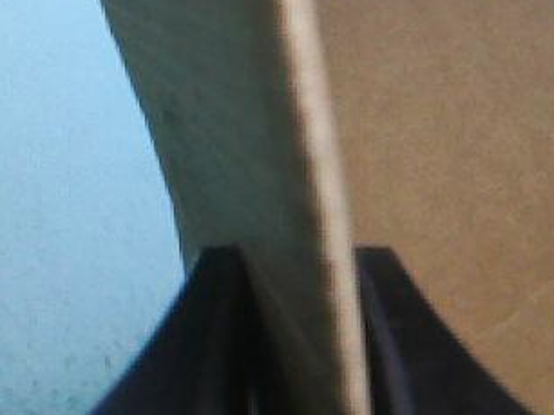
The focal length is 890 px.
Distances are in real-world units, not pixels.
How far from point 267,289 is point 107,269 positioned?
27.9cm

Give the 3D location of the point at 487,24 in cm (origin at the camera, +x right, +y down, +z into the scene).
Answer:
(4.4, -3.8, 18.4)

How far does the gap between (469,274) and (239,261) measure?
99 millimetres

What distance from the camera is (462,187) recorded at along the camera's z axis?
192 mm

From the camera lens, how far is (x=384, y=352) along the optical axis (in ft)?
0.301

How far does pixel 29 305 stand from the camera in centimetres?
35.0

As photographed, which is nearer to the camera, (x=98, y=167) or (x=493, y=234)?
(x=493, y=234)

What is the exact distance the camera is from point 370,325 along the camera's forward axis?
0.097 metres

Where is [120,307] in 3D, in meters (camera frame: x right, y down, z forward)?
(-0.062, 0.039, 0.366)

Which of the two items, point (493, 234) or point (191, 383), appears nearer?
point (191, 383)

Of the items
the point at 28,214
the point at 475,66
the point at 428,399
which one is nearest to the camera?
the point at 428,399

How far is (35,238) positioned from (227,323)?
11.14 inches

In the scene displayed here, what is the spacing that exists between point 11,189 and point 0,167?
0.011 metres

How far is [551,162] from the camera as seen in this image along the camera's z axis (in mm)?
197

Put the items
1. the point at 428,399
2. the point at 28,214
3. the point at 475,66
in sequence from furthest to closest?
the point at 28,214, the point at 475,66, the point at 428,399

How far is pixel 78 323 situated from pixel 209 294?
10.30 inches

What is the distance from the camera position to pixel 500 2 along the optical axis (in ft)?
0.601

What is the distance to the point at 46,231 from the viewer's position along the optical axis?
37.0cm

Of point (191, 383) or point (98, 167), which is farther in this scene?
point (98, 167)

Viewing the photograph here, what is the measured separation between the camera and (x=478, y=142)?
19.0 centimetres

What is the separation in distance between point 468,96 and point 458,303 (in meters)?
0.046

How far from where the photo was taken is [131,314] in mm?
367

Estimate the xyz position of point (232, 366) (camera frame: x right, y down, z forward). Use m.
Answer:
(-0.004, 0.016, 0.094)
